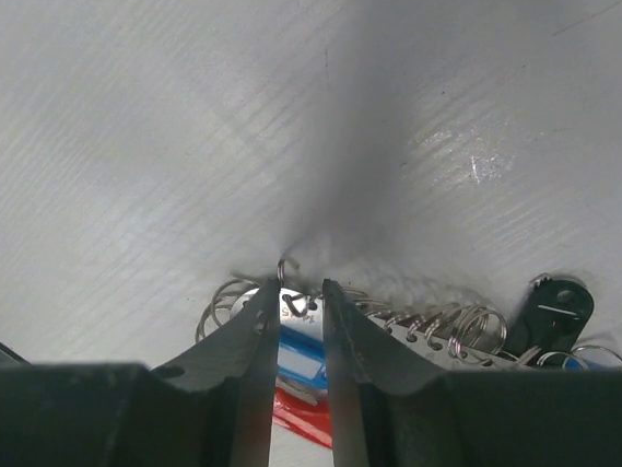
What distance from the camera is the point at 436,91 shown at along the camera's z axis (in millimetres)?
126

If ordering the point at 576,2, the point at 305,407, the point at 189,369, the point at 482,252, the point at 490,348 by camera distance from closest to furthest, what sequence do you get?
the point at 189,369 < the point at 576,2 < the point at 482,252 < the point at 490,348 < the point at 305,407

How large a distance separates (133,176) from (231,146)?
40 millimetres

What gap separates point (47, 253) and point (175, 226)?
62 mm

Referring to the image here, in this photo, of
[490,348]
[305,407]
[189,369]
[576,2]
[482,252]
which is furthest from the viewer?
[305,407]

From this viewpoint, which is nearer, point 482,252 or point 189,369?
point 189,369

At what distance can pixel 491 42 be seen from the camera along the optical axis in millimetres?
118

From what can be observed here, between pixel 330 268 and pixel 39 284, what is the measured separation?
0.430 feet

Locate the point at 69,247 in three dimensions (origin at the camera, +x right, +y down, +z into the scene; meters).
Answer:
(-0.100, 0.006, 0.174)

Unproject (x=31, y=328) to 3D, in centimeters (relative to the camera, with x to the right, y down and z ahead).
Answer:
(-13.6, 4.6, 20.2)

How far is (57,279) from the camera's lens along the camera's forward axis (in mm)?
184

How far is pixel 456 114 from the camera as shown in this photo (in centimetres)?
12.9

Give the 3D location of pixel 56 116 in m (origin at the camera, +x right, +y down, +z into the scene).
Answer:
(-0.088, -0.040, 0.145)

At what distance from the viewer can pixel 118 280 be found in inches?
7.06

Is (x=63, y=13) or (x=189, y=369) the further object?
(x=63, y=13)

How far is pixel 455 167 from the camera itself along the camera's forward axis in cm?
13.7

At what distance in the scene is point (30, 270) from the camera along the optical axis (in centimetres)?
18.3

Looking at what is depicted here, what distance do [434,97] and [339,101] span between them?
2.8cm

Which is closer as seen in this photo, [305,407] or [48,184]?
[48,184]

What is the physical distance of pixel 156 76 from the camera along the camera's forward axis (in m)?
0.134

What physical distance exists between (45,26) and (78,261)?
0.297ft

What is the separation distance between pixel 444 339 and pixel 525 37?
0.363 ft

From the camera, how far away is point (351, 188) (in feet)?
0.475
